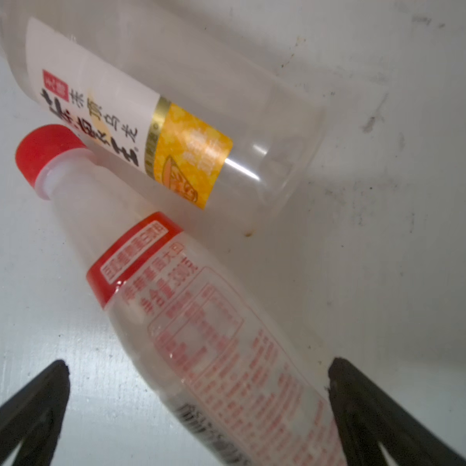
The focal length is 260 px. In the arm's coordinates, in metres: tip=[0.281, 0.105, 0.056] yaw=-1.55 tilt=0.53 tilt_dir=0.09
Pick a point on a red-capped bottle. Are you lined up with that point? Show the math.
Red-capped bottle: pixel (181, 307)
Spot straight below the gripper: (196, 374)
Offset right in the picture ~ -0.004 m
Offset up in the picture ~ 0.024 m
Picture right, in the arm's axes = (cos(yaw), sin(yaw)) = (cos(-1.55), sin(-1.55)) = (0.021, -1.000)
Picture up, in the arm's axes = (-sin(yaw), cos(yaw)) = (1.000, 0.021)
Move = offset right * picture right + offset up * picture up = -0.004 * (0.021, -1.000) + 0.024 * (1.000, 0.021) = (0.024, 0.005) m
New position = tip + move = (0.281, 0.105) + (0.024, 0.005) = (0.305, 0.110) m
Length of the move = sqrt(0.024**2 + 0.005**2) = 0.025 m
Lined up (within 0.02 m)? 0.025 >= 0.02, so no
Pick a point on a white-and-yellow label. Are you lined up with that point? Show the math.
White-and-yellow label: pixel (140, 120)
Spot straight below the gripper: (196, 374)
Offset right in the picture ~ -0.018 m
Offset up in the picture ~ 0.084 m
Picture right, in the arm's axes = (cos(yaw), sin(yaw)) = (cos(-1.55), sin(-1.55)) = (0.021, -1.000)
Picture up, in the arm's axes = (-sin(yaw), cos(yaw)) = (1.000, 0.021)
Move = offset right * picture right + offset up * picture up = -0.018 * (0.021, -1.000) + 0.084 * (1.000, 0.021) = (0.084, 0.020) m
New position = tip + move = (0.281, 0.105) + (0.084, 0.020) = (0.365, 0.125) m
Length of the move = sqrt(0.084**2 + 0.020**2) = 0.086 m
Lined up (within 0.02 m)? 0.086 >= 0.02, so no
